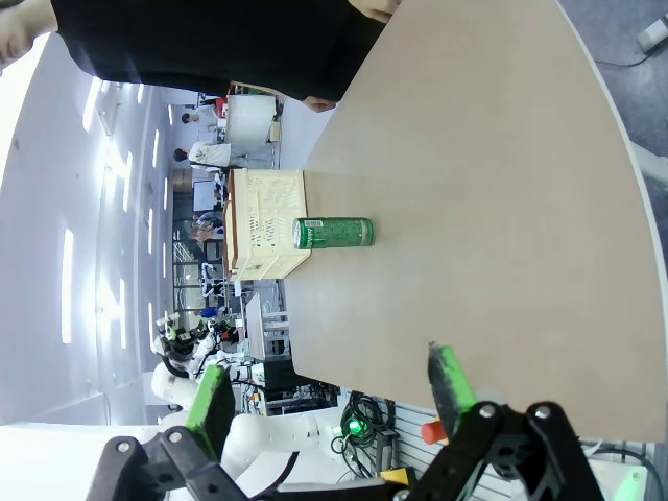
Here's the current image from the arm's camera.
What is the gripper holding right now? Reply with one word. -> Nothing
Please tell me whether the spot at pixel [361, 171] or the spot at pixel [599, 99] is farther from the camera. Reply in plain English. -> Of the spot at pixel [361, 171] and the spot at pixel [599, 99], the more remote from the camera is the spot at pixel [361, 171].
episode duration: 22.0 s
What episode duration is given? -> 22.0 s
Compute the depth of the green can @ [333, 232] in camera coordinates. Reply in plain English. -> Looking through the camera, the green can @ [333, 232] is about 629 mm away.
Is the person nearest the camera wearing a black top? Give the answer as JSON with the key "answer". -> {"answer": "yes"}
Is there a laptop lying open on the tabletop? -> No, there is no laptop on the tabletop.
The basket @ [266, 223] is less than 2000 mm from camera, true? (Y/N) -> Y
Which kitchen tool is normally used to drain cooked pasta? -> A colander
